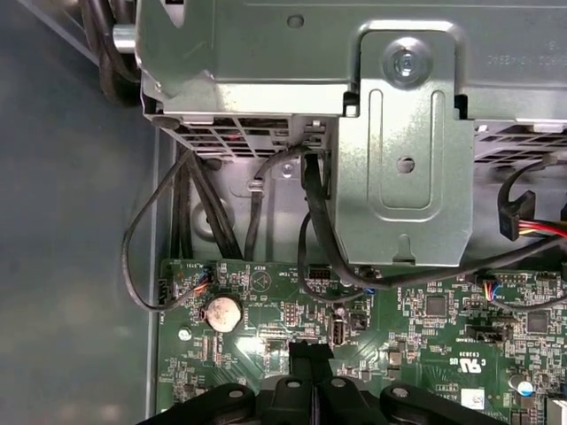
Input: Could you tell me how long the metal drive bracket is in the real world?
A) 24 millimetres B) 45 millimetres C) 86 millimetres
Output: C
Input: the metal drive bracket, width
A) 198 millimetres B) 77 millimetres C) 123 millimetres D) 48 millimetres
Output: D
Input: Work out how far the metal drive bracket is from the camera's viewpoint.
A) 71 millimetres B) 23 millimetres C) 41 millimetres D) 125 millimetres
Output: D
